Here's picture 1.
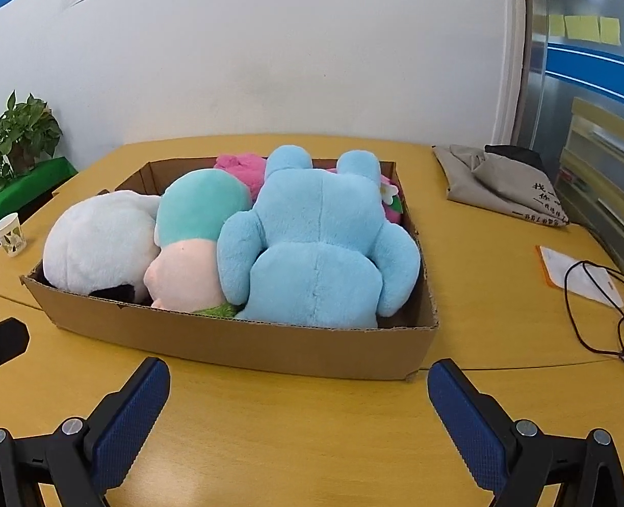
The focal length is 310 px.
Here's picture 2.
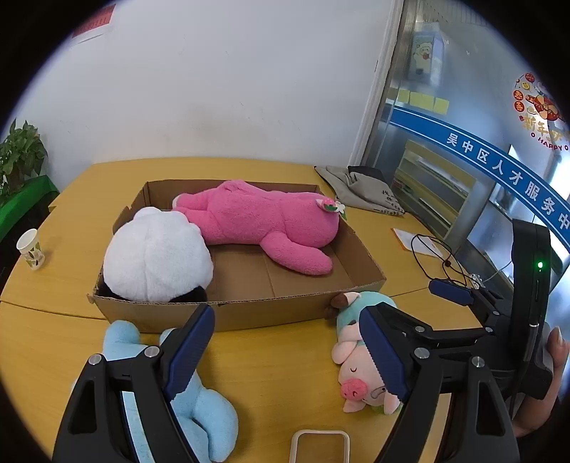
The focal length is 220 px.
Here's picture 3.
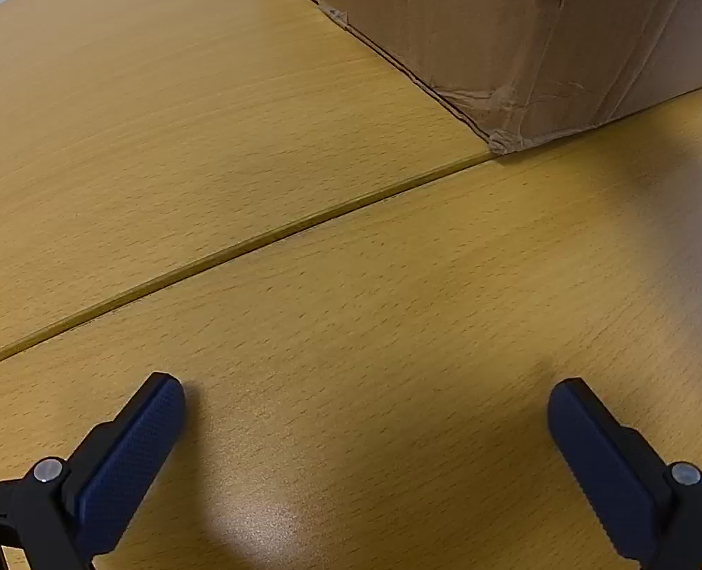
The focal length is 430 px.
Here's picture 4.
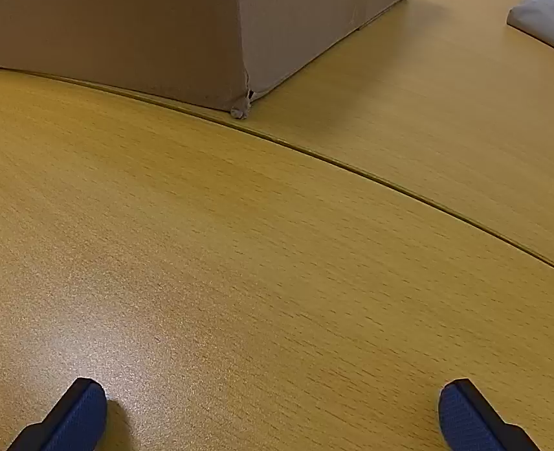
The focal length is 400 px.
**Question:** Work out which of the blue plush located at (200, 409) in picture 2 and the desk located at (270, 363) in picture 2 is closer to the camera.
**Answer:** The blue plush is in front.

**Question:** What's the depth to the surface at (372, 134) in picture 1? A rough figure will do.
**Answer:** Depth: 87 cm.

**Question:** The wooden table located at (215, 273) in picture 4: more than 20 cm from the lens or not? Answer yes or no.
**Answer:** no

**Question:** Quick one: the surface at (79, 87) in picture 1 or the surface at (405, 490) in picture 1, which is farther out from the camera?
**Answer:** I'd go with the surface at (79, 87) in picture 1.

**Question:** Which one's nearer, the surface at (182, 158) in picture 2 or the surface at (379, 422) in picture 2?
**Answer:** That's the surface at (379, 422) in picture 2.

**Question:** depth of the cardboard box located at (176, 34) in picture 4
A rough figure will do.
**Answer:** It's roughly 19 cm from the lens.

